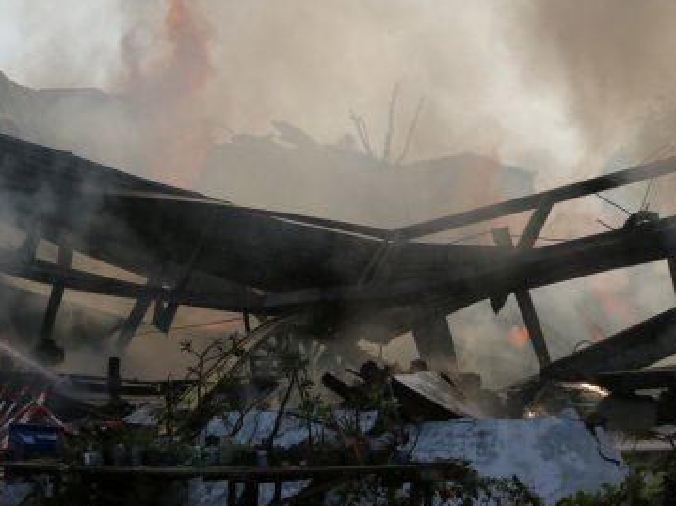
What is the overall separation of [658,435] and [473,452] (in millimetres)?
2604

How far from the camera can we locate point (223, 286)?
1285cm

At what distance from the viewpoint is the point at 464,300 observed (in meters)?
12.8

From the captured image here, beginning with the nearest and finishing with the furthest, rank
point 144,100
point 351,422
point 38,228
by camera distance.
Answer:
point 351,422 → point 38,228 → point 144,100

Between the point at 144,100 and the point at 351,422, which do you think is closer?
the point at 351,422

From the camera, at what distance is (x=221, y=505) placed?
255 inches

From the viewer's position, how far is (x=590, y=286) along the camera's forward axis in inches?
1025

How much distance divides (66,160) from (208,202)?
137 centimetres

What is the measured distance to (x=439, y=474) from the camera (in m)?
6.22

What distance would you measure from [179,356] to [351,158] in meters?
13.1

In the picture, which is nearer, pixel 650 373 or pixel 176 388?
pixel 176 388

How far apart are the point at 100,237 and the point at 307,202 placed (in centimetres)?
1062

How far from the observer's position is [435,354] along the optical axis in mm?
13446

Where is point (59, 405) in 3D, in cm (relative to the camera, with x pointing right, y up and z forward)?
(-250, -137, 1103)

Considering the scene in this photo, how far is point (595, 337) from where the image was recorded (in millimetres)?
23389

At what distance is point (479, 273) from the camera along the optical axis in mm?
12265

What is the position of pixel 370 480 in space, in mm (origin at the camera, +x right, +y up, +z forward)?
(157, -1126, 6139)

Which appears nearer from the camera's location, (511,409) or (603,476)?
(603,476)

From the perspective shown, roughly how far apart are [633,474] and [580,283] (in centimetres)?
2005

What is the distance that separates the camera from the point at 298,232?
12.0 meters

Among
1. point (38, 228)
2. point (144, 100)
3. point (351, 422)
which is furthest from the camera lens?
point (144, 100)

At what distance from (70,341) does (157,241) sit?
7.36 feet

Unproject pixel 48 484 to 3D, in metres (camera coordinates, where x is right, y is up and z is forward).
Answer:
(-1.58, -1.26, 6.70)
